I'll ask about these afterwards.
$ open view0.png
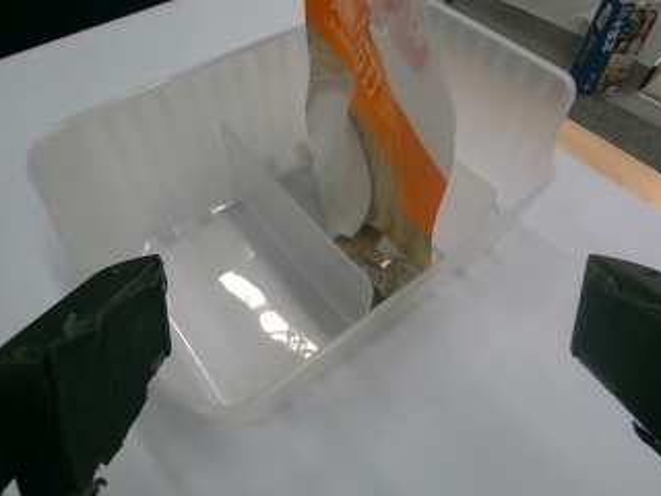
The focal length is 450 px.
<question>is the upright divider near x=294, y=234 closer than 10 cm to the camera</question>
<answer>no</answer>
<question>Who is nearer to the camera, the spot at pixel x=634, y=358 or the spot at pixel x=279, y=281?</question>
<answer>the spot at pixel x=634, y=358</answer>
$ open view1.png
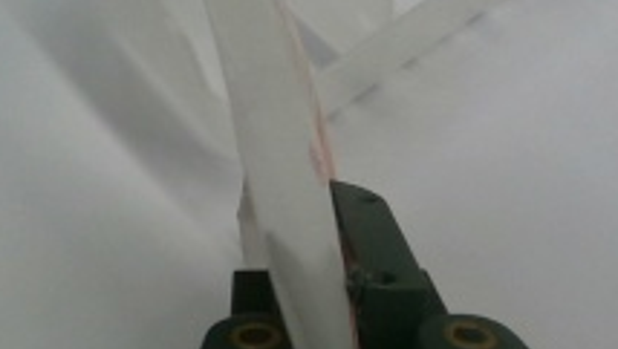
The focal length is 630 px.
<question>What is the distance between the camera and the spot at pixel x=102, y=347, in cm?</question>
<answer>25 cm</answer>
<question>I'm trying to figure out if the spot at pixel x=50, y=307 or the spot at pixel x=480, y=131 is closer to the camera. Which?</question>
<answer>the spot at pixel x=50, y=307</answer>
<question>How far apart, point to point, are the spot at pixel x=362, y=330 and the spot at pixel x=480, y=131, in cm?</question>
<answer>24 cm</answer>
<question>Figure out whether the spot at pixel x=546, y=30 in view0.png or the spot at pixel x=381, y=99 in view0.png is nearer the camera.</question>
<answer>the spot at pixel x=381, y=99 in view0.png</answer>
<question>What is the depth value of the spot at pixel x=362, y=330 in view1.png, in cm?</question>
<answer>8 cm</answer>
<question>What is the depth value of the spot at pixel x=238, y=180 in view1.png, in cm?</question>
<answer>29 cm</answer>
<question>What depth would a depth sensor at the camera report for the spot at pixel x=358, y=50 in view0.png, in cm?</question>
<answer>19 cm</answer>
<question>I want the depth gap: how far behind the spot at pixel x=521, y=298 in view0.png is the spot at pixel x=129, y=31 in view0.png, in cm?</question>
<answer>15 cm</answer>
